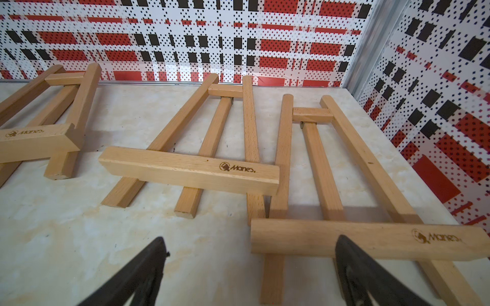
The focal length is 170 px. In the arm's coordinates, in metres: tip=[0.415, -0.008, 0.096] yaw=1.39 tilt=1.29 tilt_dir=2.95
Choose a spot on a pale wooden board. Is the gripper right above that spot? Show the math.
Pale wooden board: pixel (291, 237)
Going straight down, the gripper lands at: (242, 286)
Error right in the picture: about 0.038 m
Error up in the picture: about 0.022 m
Picture right, in the arm's axes = (cos(yaw), sin(yaw)) = (cos(1.39), sin(1.39)) = (0.180, 0.984)
Picture up, in the arm's axes = (-sin(yaw), cos(yaw)) = (-0.984, 0.180)
Move = error right * picture right + error up * picture up = 0.038 * (0.180, 0.984) + 0.022 * (-0.984, 0.180) = (-0.015, 0.041) m
Goal = tip + move = (0.415, -0.008) + (-0.015, 0.041) = (0.400, 0.033) m
Length of the move = sqrt((-0.015)^2 + 0.041^2) = 0.044 m
Lined up (within 0.02 m)? 0.044 >= 0.02, so no
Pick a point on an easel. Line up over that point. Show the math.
Easel: pixel (45, 139)
Going straight down, the gripper lands at: (242, 286)
Error right in the picture: about -0.233 m
Error up in the picture: about 0.115 m
Picture right, in the arm's axes = (cos(yaw), sin(yaw)) = (cos(1.39), sin(1.39)) = (0.180, 0.984)
Picture up, in the arm's axes = (-sin(yaw), cos(yaw)) = (-0.984, 0.180)
Move = error right * picture right + error up * picture up = -0.233 * (0.180, 0.984) + 0.115 * (-0.984, 0.180) = (-0.155, -0.209) m
Goal = tip + move = (0.415, -0.008) + (-0.155, -0.209) = (0.260, -0.217) m
Length of the move = sqrt((-0.155)^2 + (-0.209)^2) = 0.260 m
Lined up already (within 0.02 m)? 0.260 >= 0.02, so no
